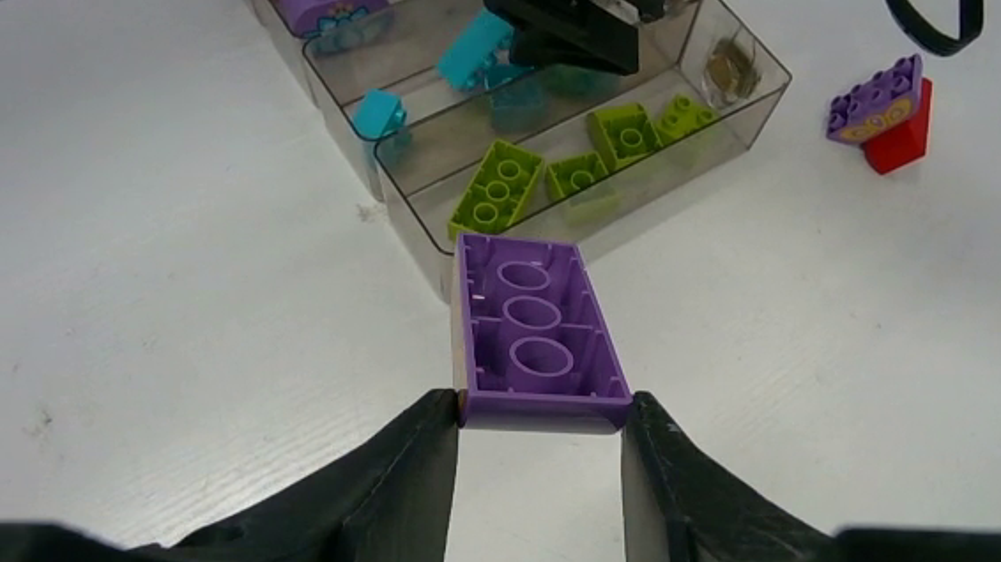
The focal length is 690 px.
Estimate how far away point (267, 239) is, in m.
0.389
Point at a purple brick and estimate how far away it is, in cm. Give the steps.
Position in the image: (878, 105)
Edges: (826, 131), (920, 80)
Apparent size = sqrt((920 - 826)**2 + (131 - 80)**2) = 107 px
True size ~ 6.2 cm
Depth = focal length * true size / apparent size = 690 * 6.2 / 107 = 40.0 cm
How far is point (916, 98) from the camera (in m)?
0.408
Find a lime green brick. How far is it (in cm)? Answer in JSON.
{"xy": [623, 133], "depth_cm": 41.4}
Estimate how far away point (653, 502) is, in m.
0.092
